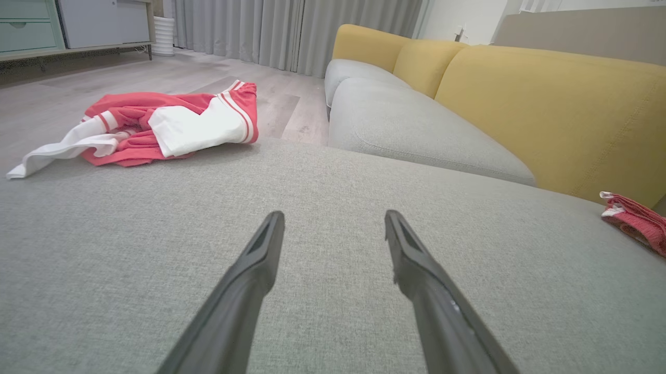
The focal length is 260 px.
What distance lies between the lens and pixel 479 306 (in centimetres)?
20.7

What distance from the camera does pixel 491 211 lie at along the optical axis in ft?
1.104

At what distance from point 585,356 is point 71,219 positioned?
43.2 cm

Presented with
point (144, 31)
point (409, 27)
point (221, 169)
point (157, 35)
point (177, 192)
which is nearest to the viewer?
point (177, 192)

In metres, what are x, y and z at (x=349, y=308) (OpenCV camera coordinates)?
(0.011, 0.080, 0.184)

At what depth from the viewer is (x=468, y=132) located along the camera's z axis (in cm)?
82.1

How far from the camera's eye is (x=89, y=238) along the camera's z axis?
190mm

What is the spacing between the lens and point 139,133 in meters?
0.305

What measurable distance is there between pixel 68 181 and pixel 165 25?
3.166 meters

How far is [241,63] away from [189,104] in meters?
3.419

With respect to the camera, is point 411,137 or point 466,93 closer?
point 411,137

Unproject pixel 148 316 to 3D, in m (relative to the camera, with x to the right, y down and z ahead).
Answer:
(-0.117, 0.074, 0.155)

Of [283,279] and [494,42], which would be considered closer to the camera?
[283,279]

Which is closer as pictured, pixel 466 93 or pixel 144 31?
pixel 466 93

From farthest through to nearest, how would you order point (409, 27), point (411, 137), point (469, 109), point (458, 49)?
point (409, 27)
point (458, 49)
point (469, 109)
point (411, 137)

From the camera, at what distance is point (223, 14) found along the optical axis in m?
3.078

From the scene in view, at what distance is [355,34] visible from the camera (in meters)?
2.519

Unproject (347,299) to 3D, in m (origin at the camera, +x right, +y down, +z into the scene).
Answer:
(0.011, 0.076, 0.190)

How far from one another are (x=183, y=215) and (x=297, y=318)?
140 mm

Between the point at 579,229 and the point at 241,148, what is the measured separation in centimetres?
50.2

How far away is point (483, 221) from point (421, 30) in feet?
11.179

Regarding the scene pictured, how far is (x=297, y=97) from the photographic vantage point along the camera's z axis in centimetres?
222.7

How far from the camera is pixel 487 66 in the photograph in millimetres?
1116
